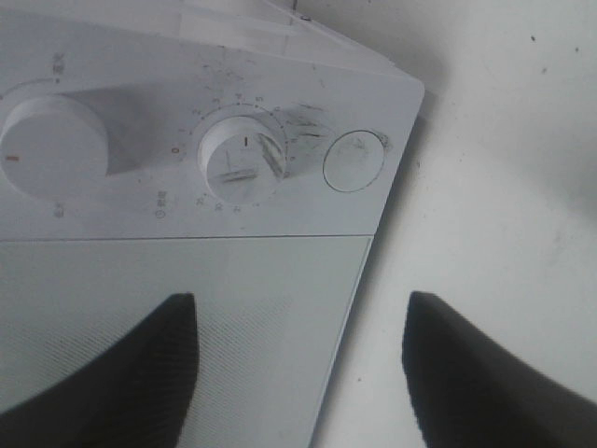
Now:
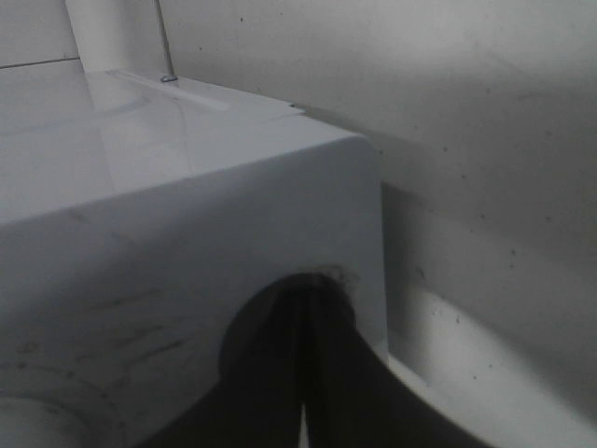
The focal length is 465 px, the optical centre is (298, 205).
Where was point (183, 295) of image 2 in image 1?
[328, 116]
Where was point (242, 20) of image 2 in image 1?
[368, 1]
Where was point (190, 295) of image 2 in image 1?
[330, 118]
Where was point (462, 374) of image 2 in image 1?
[418, 216]
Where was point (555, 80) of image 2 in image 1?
[502, 84]
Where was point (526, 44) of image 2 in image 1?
[498, 66]
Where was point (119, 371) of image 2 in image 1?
[295, 135]
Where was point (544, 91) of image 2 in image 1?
[497, 87]
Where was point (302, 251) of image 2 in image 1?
[376, 121]
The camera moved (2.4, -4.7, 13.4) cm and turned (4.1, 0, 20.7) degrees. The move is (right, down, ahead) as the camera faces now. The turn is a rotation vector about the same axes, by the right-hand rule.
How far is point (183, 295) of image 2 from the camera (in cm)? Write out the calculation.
Match in image 1: (328, 116)
Lens distortion: small
Without the rotation = (328, 116) rotated by (-4.1, 0, -20.7) degrees = (301, 145)
Shift in y = 145 - 295 = -150 px
Pixels from centre = 145 - 205 = -60 px
Depth = (focal length × move down - pixels from centre × move ahead) / shift = (465 × (-4.7) - (-60) × 13.4) / (-150) = (-2185.5 - (-804)) / (-150) = -1381.5 / (-150) = 9.2 cm
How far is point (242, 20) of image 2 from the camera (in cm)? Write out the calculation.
Match in image 1: (368, 1)
Lens distortion: small
Without the rotation = (368, 1) rotated by (-4.1, 0, -20.7) degrees = (297, 28)
Shift in x = 297 - 242 = 55 px
Pixels from centre = 297 - 298 = -1 px
Depth = (focal length × move right - pixels from centre × move ahead) / shift = (465 × 2.4 - (-1) × 13.4) / 55 = (1116 - (-13.4)) / 55 = 1129.4 / 55 = 20.5 cm
